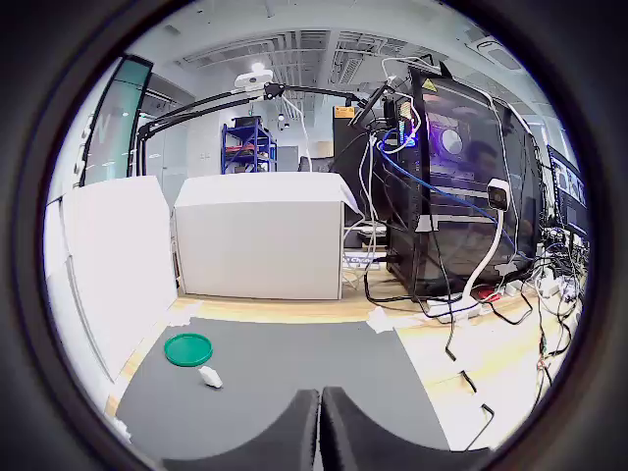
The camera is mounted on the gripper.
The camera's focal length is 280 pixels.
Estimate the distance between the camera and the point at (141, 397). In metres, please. about 0.197 metres
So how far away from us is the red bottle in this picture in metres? not in frame
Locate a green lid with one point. (187, 349)
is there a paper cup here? no
